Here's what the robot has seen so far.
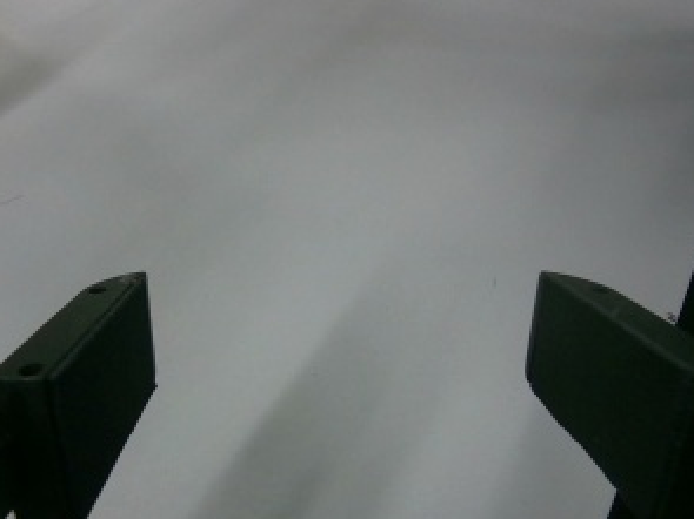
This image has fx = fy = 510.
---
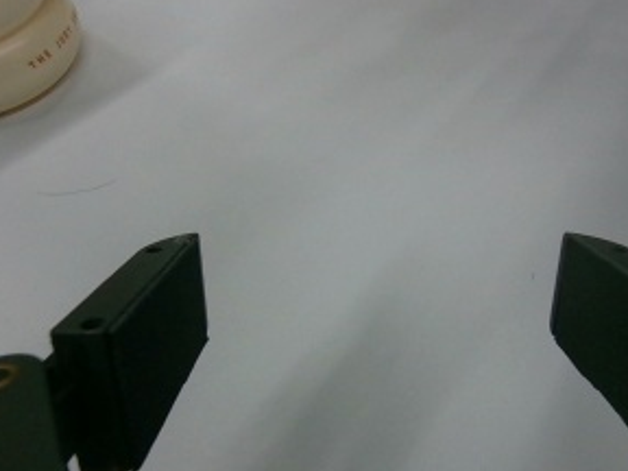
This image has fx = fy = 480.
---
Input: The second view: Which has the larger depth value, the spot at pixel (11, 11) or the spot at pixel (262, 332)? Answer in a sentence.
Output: That's the spot at pixel (11, 11).
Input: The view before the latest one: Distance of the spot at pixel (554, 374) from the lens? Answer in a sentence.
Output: The depth is 9.4 centimetres.
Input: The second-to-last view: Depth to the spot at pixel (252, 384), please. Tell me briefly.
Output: Approximately 15.3 centimetres.
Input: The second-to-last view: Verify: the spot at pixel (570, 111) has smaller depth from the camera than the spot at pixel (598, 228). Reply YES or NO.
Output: NO
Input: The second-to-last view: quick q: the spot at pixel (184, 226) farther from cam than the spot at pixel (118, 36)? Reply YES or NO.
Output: NO
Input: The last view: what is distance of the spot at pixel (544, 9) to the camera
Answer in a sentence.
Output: It's roughly 29.3 centimetres from the lens.
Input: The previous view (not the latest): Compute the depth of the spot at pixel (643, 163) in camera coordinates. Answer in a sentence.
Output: Its depth is about 23.2 centimetres.
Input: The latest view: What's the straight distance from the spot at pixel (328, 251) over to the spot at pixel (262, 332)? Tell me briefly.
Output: Close to 4.1 centimetres.
